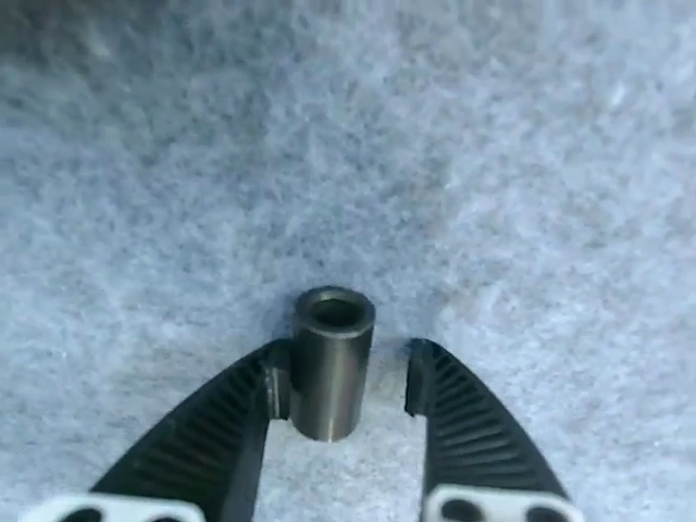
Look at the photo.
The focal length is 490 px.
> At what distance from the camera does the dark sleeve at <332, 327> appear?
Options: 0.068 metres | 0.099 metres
0.099 metres
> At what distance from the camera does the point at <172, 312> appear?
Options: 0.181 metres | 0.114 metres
0.114 metres
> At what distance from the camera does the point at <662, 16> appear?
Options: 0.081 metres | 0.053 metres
0.081 metres
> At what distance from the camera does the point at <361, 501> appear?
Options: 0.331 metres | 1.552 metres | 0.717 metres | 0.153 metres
0.153 metres
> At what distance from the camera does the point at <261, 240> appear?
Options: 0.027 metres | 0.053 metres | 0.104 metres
0.104 metres
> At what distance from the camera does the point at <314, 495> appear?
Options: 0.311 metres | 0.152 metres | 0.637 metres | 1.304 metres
0.152 metres
